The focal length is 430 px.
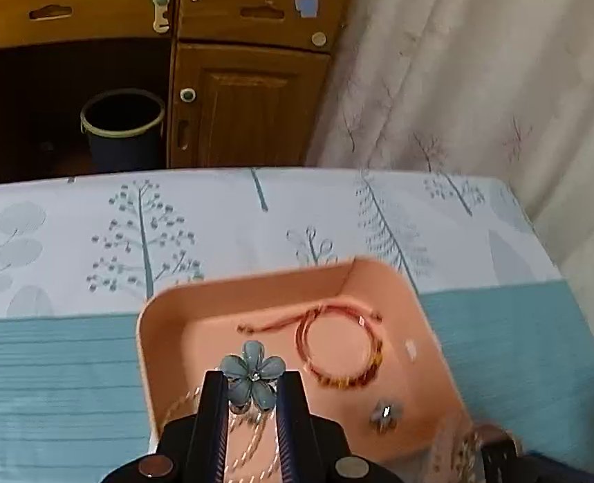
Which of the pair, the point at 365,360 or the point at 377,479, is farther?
the point at 365,360

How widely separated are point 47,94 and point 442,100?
1136 millimetres

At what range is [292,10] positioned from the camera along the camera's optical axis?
769mm

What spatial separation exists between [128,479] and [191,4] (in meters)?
0.836

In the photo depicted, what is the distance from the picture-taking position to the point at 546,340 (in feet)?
1.141

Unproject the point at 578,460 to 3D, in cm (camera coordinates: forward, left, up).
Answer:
(27.5, -25.3, -17.9)

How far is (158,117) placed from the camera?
1.054 metres

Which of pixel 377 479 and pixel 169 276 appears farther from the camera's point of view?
pixel 169 276

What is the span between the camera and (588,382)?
330mm

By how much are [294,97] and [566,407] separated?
0.829m

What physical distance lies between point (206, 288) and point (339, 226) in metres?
0.155

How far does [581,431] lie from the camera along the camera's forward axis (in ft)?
0.963

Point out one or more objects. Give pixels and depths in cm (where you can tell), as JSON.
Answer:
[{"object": "wooden desk", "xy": [81, 16], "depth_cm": 66.1}, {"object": "red beaded bracelet", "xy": [338, 353]}, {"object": "dark bin", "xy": [123, 128]}, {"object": "pale chain", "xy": [249, 450]}, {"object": "pink tray", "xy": [155, 355]}, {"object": "small blue flower stud", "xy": [383, 415], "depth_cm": 25.9}]

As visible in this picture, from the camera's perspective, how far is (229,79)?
867mm

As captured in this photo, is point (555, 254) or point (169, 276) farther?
point (555, 254)

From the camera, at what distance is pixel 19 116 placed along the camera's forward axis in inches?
40.95

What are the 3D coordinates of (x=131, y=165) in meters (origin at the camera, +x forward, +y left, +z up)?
(1.079, 0.440, 0.213)

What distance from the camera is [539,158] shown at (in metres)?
0.472
